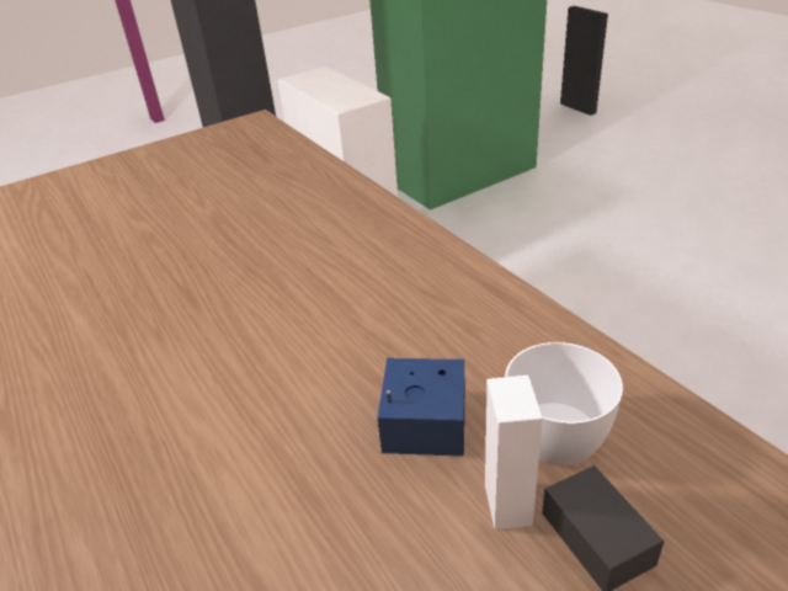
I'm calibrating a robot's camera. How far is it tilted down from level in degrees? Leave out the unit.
37

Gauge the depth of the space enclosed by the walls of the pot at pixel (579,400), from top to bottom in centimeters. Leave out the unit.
7.8

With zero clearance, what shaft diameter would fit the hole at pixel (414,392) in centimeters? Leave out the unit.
2.2

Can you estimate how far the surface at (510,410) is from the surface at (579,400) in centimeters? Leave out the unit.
21.8

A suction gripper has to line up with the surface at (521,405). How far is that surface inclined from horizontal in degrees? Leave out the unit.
0

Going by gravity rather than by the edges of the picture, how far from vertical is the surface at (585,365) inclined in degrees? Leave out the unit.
4

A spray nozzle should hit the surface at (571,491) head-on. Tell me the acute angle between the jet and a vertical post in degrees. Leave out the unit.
0

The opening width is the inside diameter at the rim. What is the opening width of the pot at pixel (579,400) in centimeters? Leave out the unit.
11.2

